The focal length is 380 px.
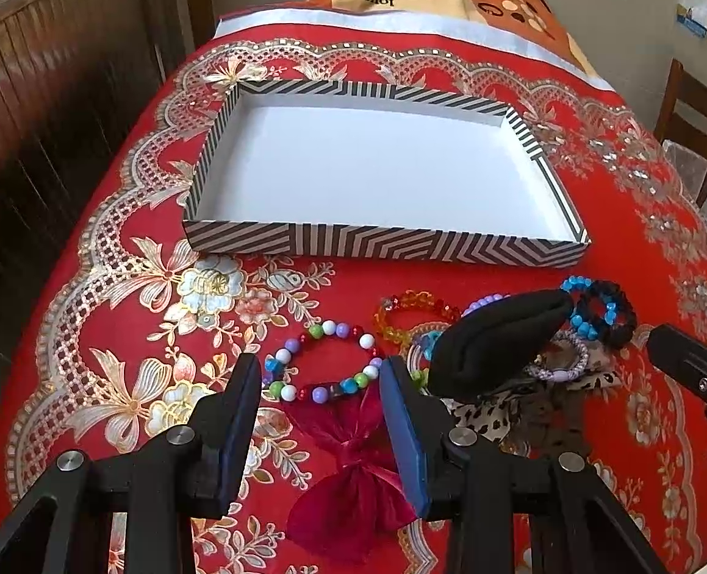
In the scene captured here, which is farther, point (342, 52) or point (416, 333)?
point (342, 52)

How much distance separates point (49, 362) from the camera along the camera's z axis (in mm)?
207

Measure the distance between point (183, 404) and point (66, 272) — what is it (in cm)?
16.6

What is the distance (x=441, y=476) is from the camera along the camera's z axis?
72mm

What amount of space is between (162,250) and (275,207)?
100mm

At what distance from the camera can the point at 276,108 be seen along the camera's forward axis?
0.39 m

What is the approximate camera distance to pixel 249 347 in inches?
9.35

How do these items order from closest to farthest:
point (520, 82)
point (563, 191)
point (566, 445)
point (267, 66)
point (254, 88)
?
1. point (566, 445)
2. point (563, 191)
3. point (254, 88)
4. point (267, 66)
5. point (520, 82)

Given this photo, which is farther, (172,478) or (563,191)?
(563,191)

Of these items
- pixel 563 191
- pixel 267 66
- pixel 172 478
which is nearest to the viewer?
pixel 172 478

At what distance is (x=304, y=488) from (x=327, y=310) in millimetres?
120

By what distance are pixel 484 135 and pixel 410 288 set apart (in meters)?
0.25

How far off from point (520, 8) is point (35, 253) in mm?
896

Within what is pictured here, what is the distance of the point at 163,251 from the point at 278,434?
0.17 meters

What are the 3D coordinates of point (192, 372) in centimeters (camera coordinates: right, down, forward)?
(-10.3, 5.6, 22.2)

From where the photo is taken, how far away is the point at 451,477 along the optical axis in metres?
0.07

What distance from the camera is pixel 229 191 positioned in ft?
1.01

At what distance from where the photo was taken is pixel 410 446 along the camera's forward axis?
0.08m

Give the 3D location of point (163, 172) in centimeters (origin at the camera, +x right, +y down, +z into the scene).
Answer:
(-18.5, -11.3, 32.3)

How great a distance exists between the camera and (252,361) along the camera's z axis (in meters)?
0.11

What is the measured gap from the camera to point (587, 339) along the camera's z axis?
264 millimetres

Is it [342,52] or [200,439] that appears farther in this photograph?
[342,52]

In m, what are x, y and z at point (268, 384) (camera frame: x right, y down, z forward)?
(-0.051, 0.059, 0.219)
